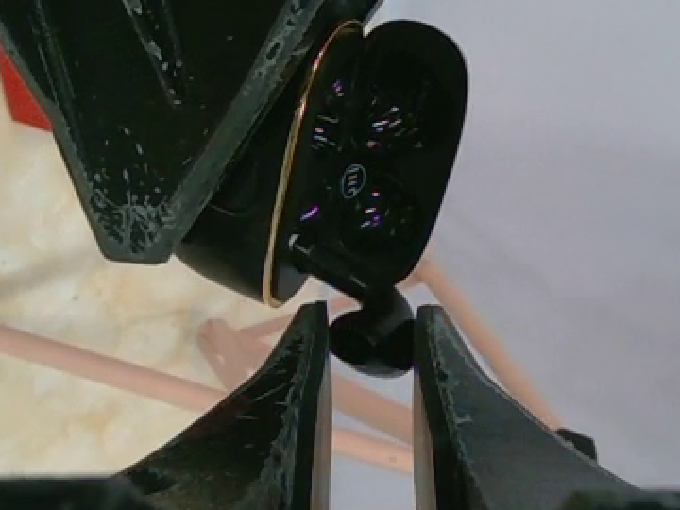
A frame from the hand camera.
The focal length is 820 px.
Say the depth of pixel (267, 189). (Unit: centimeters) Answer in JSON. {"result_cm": 13.2}
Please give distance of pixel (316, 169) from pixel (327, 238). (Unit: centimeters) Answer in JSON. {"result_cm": 1.6}
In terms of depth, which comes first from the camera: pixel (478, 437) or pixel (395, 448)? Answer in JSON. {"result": "pixel (478, 437)"}
